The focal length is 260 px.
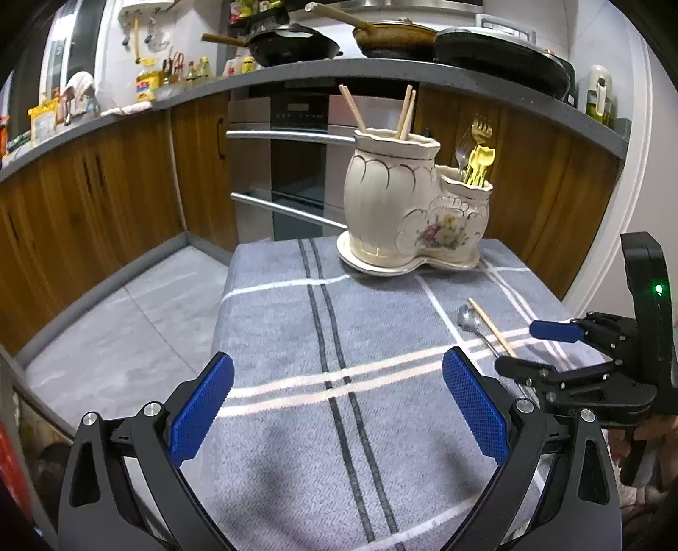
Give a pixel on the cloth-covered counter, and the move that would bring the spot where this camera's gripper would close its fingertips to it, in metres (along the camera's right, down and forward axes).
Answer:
[296,339], offset (-0.035, 0.015, 0.084)

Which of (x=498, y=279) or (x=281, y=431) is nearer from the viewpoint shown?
(x=281, y=431)

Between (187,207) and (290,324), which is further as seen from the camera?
(187,207)

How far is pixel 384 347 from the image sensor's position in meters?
0.215

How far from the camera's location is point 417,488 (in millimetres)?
120

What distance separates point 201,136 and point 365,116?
666 mm

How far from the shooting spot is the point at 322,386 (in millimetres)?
181

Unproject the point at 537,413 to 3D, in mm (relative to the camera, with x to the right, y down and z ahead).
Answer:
(64, 43, 57)

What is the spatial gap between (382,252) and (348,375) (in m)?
0.128

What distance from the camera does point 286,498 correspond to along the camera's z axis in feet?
0.367

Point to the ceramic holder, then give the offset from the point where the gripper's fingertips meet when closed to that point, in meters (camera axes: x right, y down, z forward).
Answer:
[406,212], offset (0.061, -0.096, 0.094)

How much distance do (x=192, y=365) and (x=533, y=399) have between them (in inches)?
33.69

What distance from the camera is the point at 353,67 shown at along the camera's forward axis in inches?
15.76

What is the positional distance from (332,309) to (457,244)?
0.505ft

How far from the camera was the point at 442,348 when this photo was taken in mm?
216

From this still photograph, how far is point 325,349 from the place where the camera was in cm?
20.8

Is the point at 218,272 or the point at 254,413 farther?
the point at 218,272

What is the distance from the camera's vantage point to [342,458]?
0.452 feet

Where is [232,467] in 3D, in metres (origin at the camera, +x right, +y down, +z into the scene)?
(-0.067, 0.118, 0.123)
